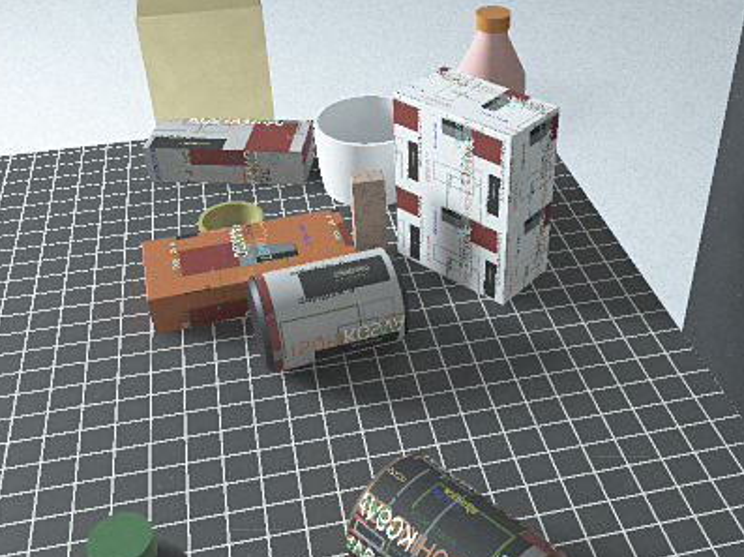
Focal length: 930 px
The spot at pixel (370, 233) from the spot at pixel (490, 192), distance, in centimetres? Around 11.4 cm
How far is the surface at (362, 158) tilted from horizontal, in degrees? Around 89°
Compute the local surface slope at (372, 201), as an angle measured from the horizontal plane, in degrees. Around 90°
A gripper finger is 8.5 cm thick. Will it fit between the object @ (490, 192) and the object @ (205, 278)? No
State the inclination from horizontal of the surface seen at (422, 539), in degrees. Around 34°
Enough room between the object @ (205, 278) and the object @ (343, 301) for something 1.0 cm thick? Yes
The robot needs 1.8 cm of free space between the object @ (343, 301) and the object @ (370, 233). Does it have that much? Yes
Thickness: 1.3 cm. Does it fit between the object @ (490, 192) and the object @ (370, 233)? Yes
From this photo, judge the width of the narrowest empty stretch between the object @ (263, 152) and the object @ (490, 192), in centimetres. Around 14.6 cm
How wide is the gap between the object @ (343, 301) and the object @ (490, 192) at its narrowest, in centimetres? Around 6.1 cm
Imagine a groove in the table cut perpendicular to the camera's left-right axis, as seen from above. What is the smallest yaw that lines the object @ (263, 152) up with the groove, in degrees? Around 82°
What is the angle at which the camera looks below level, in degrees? Around 38°
